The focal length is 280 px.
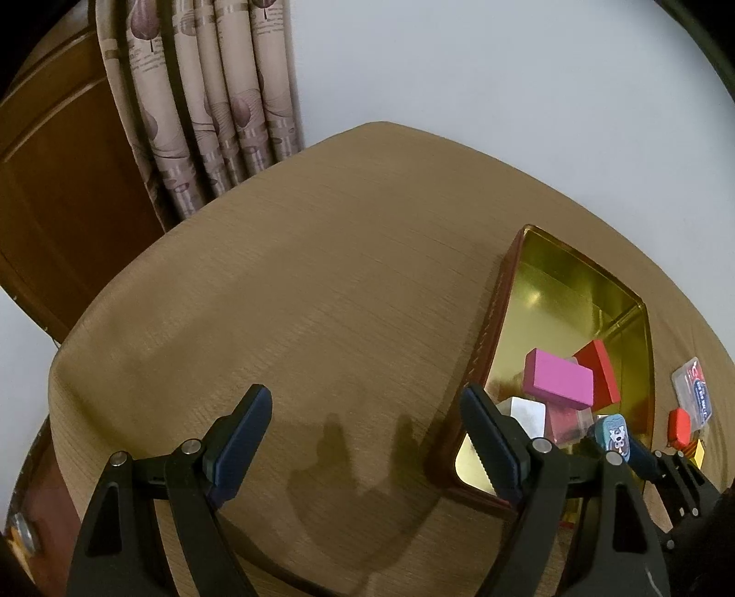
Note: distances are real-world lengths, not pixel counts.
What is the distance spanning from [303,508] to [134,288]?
0.267 m

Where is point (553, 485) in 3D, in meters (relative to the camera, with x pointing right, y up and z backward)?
(0.047, -0.043, -0.050)

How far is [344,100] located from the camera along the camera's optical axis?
19.77 inches

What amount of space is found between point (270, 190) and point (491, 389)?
31.9 centimetres

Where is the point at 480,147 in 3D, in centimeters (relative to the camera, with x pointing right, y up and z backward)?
(20.1, 29.3, -41.0)

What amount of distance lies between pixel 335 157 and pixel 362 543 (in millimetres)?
432

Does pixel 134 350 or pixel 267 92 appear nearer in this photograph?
pixel 134 350

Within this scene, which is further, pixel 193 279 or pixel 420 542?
pixel 193 279

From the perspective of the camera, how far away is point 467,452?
16.0cm

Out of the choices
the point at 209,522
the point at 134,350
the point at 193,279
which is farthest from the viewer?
the point at 193,279

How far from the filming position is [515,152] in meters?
0.375

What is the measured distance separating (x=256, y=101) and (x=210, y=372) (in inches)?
26.08

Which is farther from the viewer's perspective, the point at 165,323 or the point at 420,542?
the point at 165,323

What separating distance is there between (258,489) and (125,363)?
0.165 m

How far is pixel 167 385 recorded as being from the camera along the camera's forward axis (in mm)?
174

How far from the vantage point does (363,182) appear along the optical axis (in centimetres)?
32.3

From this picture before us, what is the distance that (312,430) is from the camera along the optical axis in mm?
166

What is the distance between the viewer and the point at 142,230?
0.468 meters

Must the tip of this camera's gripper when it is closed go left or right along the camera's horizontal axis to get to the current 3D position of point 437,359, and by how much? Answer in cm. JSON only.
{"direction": "right", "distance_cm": 5.1}

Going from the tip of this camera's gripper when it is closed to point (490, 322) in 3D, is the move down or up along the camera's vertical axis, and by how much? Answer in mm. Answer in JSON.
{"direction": "up", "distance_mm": 29}

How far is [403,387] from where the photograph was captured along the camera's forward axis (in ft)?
0.606

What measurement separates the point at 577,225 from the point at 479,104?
0.254m

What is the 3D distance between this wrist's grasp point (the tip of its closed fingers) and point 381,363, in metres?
0.064

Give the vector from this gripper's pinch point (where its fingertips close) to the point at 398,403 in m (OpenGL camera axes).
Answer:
(0.021, -0.024, -0.048)

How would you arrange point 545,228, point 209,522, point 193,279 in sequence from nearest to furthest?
1. point 209,522
2. point 193,279
3. point 545,228

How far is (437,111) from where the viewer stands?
40.8 centimetres

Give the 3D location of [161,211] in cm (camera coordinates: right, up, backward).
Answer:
(-50.0, 24.8, -52.8)
